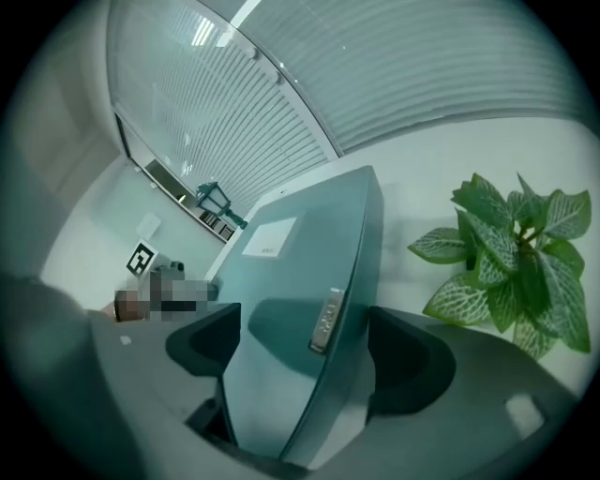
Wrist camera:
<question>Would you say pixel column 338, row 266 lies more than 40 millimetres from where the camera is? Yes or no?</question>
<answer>yes</answer>
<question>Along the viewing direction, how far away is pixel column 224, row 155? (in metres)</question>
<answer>0.540 metres</answer>
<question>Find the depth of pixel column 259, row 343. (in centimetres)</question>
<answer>8.1 centimetres</answer>
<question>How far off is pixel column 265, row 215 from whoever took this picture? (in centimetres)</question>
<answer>23.9 centimetres</answer>
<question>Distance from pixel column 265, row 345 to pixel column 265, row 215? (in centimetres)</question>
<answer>19.8 centimetres</answer>
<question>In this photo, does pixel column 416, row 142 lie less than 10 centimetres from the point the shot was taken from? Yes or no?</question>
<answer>no</answer>
